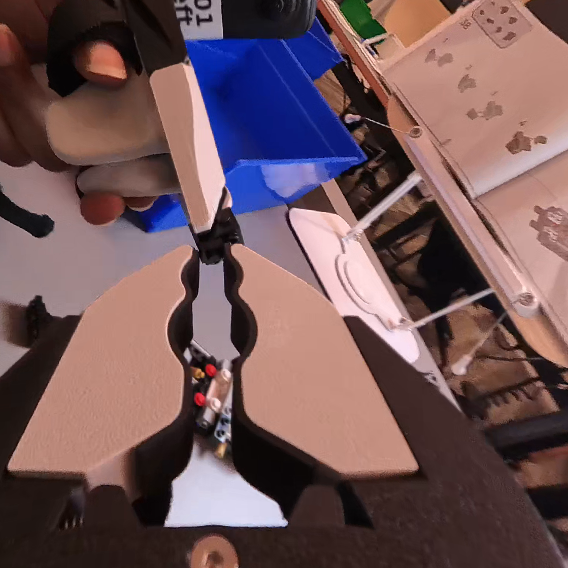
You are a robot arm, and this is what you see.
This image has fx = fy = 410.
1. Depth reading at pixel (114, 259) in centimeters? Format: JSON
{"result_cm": 27}
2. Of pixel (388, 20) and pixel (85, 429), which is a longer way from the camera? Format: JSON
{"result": "pixel (388, 20)"}
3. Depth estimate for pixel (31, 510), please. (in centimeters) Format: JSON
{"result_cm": 5}
